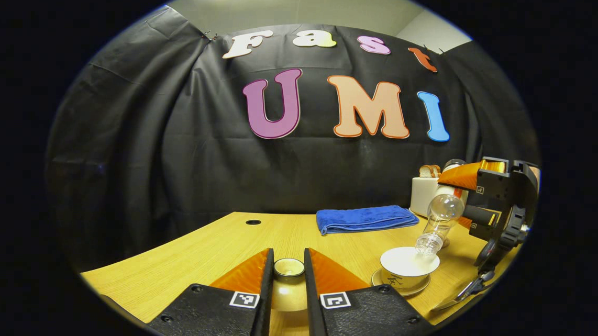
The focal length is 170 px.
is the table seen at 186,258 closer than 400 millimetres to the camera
Yes.

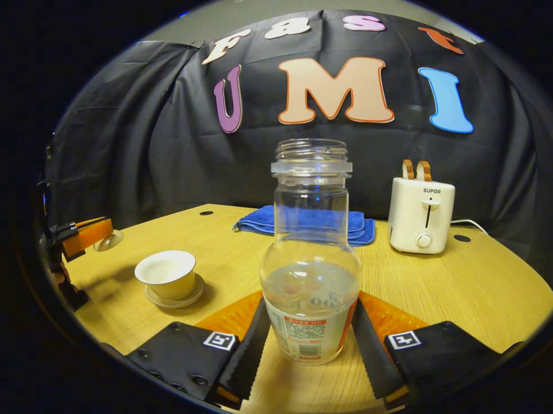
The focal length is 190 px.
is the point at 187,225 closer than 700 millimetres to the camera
Yes.

